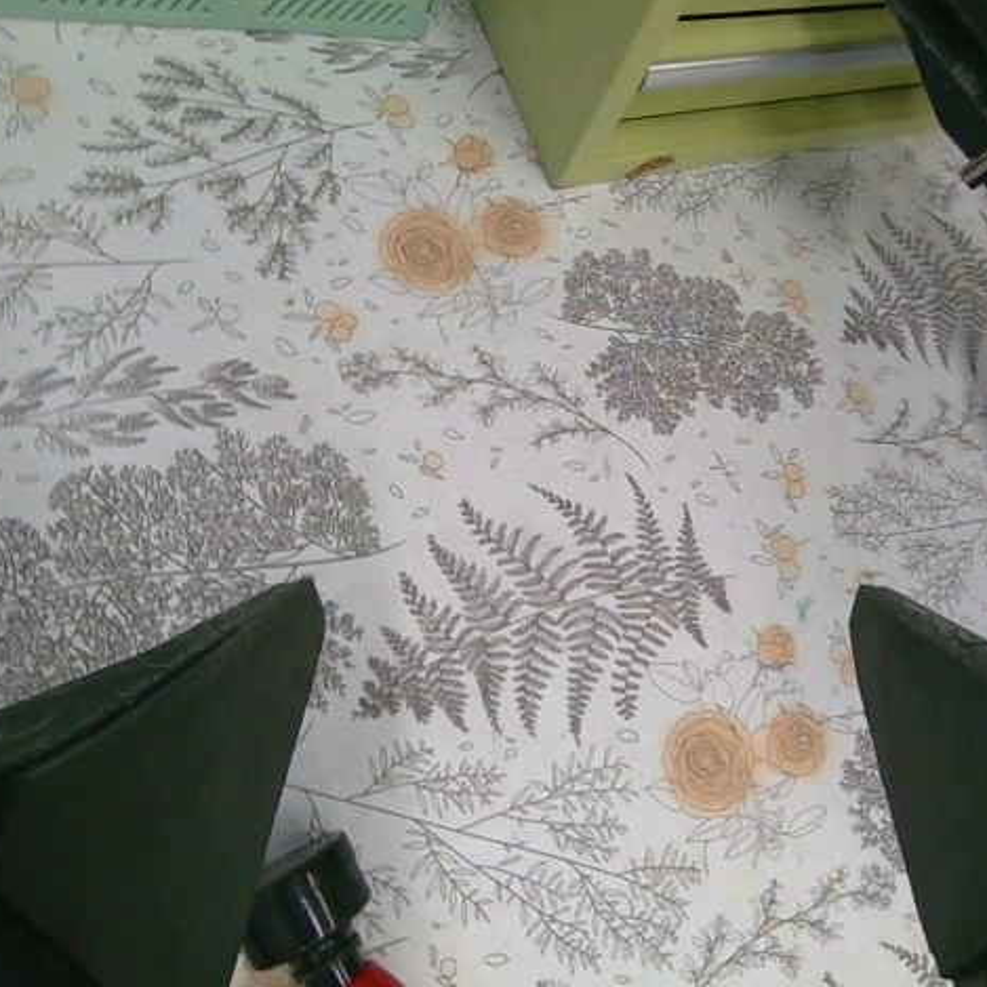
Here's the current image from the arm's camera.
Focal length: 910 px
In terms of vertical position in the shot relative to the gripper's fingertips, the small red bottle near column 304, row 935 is further down.
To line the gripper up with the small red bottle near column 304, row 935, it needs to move 8.1 cm to the left.
